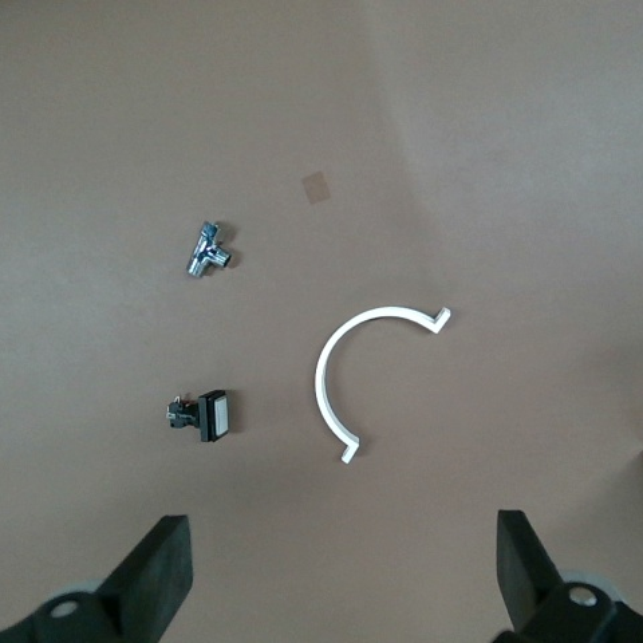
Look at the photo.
[request] What tool-frame translation puts the tip on the white curved clip?
A) 1 in left, 2 in up, 16 in forward
B) 1 in right, 2 in up, 16 in forward
C) 1 in right, 2 in down, 16 in forward
D) 1 in left, 2 in down, 16 in forward
[reply] B
